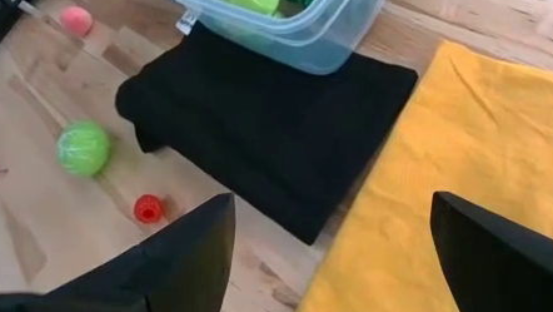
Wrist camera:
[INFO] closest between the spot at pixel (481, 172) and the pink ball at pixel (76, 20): the spot at pixel (481, 172)
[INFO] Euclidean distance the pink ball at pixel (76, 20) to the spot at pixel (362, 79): 37 cm
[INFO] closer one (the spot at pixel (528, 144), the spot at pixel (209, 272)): the spot at pixel (209, 272)
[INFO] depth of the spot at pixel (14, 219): 44 cm
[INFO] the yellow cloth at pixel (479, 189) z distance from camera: 24 cm
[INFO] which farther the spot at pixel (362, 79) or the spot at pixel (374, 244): the spot at pixel (362, 79)
